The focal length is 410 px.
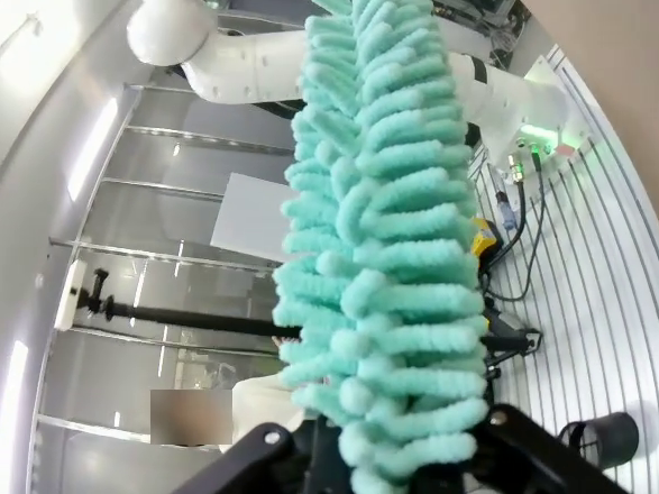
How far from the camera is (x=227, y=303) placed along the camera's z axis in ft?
8.98

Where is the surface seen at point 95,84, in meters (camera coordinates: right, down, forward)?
(-1.725, -1.217, 2.533)

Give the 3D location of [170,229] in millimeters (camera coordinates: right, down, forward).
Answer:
(-1205, -137, 2939)

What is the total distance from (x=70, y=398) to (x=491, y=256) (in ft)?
8.15

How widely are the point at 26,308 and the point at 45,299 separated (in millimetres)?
215

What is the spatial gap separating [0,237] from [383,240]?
8.309 feet

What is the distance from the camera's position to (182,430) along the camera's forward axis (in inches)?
46.56

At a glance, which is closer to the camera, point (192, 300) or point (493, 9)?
point (493, 9)

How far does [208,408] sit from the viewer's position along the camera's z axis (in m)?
1.21

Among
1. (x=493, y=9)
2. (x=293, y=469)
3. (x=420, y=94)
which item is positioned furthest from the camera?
(x=493, y=9)

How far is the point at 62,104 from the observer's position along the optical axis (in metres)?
2.16

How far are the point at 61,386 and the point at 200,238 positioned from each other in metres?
1.48

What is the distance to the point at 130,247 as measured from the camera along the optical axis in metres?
2.77

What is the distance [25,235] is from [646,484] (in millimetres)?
2874

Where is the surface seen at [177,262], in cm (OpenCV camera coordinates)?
(-108.4, 10.4, 279.4)

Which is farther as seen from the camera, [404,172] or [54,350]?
[54,350]

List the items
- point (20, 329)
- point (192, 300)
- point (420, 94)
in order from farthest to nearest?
point (192, 300) > point (20, 329) > point (420, 94)

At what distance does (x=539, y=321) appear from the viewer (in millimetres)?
644

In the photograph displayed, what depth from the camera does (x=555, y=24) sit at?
0.48 m

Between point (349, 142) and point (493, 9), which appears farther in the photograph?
point (493, 9)

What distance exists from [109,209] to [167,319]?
2916 mm

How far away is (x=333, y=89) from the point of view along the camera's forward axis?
12.3 cm

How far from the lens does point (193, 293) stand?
2.70m
